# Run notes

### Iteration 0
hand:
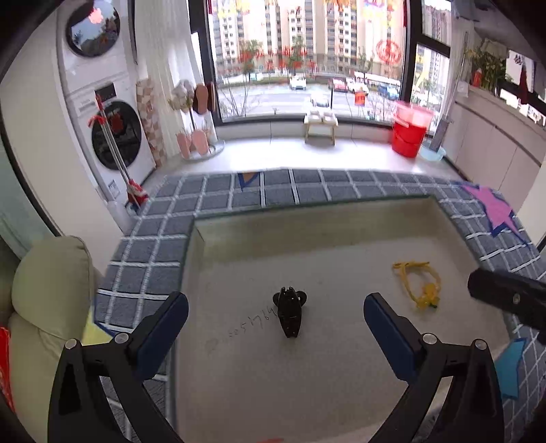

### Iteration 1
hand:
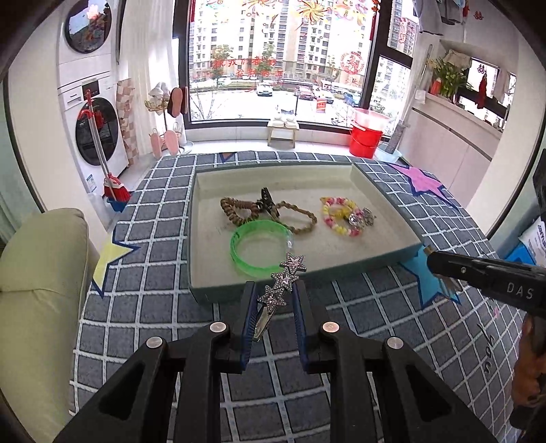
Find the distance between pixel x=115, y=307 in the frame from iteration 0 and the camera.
~0.167 meters
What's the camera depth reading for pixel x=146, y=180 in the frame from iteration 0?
~1.408 meters
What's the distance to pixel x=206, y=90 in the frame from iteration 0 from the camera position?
~1.174 meters
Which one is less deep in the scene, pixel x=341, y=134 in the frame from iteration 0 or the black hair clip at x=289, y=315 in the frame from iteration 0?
the black hair clip at x=289, y=315 in the frame from iteration 0
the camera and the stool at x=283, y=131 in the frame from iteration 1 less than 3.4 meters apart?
yes
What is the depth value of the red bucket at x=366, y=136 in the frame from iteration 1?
~1.641 meters
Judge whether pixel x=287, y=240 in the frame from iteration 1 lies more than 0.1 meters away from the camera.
yes
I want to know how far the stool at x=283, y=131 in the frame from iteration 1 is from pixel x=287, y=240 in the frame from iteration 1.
~1.758 meters
